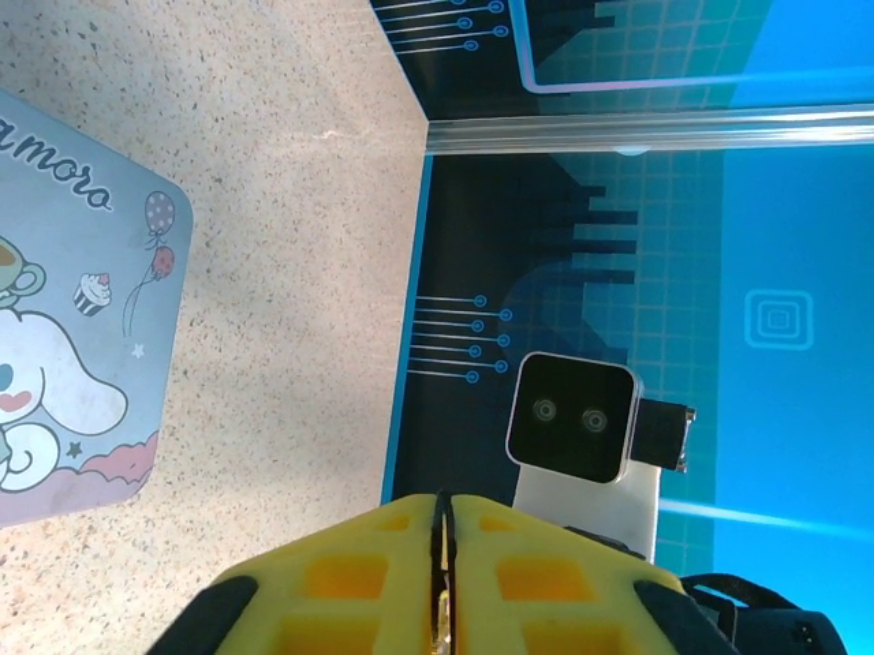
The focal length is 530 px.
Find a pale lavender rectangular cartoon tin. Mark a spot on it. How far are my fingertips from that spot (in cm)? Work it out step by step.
Where the fingertips would meet: pixel (444, 521), depth ≈ 9.3 cm
Pale lavender rectangular cartoon tin: pixel (96, 228), depth ≈ 18.4 cm
Forward = object depth - fingertip depth = 18.4 - 9.3 = 9.1 cm
Right of the fingertips ≈ -12.0 cm
Down from the fingertips ≈ -6.8 cm
Total distance = √(forward² + right² + down²) = √(9.1² + (-12.0)² + (-6.8)²) = 16.5 cm
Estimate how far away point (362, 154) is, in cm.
56.6
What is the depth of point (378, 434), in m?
0.664
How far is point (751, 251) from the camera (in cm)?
69.0
